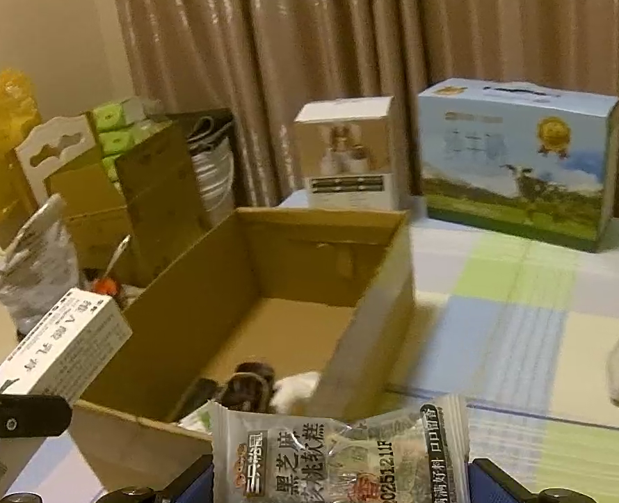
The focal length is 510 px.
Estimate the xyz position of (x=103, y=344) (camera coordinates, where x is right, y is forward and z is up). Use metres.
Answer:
(-0.100, 0.236, -0.042)

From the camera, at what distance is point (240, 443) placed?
0.129 meters

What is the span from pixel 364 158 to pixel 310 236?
20.1cm

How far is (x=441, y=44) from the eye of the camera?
1.474m

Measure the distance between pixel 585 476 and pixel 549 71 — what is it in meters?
1.361

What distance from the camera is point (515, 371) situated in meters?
0.486

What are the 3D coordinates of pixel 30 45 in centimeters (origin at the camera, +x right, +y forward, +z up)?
(-104.1, 165.1, 81.3)

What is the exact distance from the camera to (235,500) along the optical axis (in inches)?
4.65

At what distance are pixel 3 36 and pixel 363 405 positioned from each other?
6.106 ft

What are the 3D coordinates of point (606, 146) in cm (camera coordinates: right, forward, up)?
(37.1, 57.8, 14.8)

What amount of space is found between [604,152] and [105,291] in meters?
1.108

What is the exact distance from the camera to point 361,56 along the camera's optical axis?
5.167 ft

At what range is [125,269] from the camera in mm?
1364

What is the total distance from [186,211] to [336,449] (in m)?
1.541

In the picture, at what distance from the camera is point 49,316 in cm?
24.4

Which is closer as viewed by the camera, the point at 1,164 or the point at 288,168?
the point at 1,164

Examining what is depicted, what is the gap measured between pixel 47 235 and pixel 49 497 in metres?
0.925

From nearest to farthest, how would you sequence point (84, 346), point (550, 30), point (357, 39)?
point (84, 346) < point (550, 30) < point (357, 39)

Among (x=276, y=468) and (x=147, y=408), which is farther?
(x=147, y=408)

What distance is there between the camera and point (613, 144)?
1.975 feet

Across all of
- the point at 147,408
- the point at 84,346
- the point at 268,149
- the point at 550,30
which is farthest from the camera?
the point at 268,149

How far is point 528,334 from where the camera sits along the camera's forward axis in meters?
0.531

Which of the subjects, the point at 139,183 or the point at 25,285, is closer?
the point at 25,285
